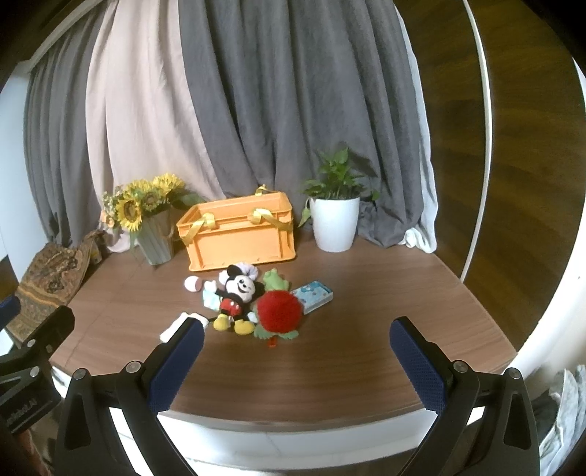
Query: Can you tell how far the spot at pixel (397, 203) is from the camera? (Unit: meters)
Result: 0.553 meters.
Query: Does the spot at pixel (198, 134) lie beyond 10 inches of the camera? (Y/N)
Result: Y.
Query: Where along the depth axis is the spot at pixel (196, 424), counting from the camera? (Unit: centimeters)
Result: 24.2 centimeters.
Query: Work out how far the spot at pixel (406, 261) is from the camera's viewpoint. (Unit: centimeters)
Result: 55.7 centimeters.
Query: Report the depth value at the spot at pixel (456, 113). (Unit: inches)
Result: 14.2 inches.
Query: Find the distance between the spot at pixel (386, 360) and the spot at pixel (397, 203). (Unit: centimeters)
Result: 40.9 centimeters.
